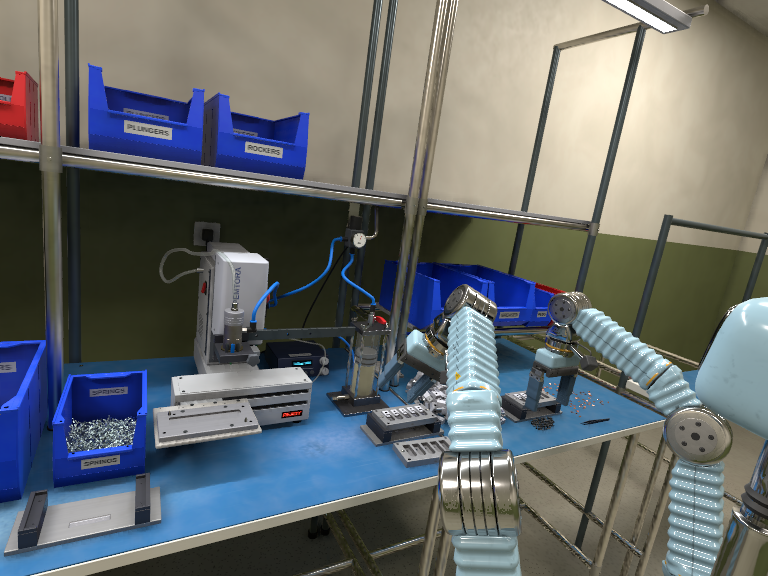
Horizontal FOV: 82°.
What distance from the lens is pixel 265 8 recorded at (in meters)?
1.458

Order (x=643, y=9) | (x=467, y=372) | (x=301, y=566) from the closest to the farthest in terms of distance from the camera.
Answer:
(x=467, y=372)
(x=643, y=9)
(x=301, y=566)

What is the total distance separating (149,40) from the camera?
133.0 centimetres

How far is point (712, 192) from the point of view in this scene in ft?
10.067

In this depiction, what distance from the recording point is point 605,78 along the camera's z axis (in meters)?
2.291

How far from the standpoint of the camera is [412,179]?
1.149m

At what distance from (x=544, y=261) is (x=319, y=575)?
1.831 meters

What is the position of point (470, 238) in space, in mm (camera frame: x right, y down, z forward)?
(417, -239, 2122)

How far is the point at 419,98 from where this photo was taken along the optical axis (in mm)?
1809

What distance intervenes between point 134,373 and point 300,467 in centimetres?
40.3

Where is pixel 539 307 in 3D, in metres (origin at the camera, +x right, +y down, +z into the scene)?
(0.547, 0.069, 1.546)

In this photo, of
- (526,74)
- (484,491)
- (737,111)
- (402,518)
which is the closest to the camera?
(484,491)

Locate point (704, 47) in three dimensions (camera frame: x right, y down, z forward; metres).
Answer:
(1.909, -1.432, 2.619)

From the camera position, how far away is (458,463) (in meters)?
0.534

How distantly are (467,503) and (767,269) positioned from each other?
3.949 metres

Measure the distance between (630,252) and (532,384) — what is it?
87.79 inches

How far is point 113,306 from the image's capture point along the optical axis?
57.52 inches

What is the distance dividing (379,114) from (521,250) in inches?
47.61

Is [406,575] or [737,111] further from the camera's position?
[737,111]

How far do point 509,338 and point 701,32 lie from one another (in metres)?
2.173

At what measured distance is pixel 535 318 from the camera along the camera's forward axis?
154.1 cm

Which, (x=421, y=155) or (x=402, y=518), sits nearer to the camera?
(x=421, y=155)
